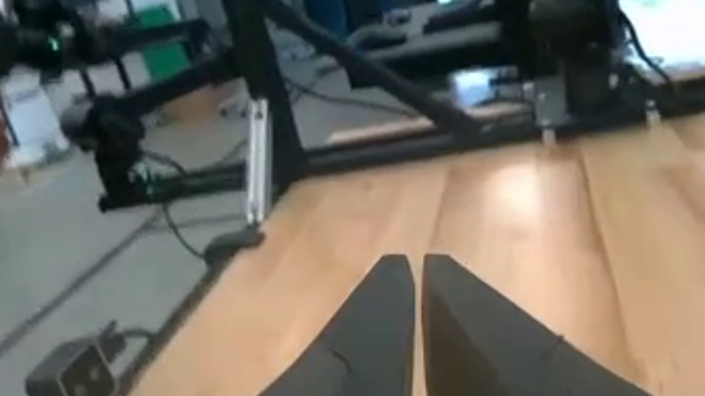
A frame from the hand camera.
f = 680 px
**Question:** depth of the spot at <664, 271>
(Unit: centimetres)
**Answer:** Approximately 44.8 cm.

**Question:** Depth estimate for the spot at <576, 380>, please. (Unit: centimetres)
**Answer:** 6.7 cm or so.

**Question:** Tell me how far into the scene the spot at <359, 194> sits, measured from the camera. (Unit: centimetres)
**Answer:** 73.3 cm or so.

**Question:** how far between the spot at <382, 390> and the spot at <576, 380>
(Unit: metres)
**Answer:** I get 0.019 m.

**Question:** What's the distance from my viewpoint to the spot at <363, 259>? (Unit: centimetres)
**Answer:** The spot at <363, 259> sits about 58.7 cm away.

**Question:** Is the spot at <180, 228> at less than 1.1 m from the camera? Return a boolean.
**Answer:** True

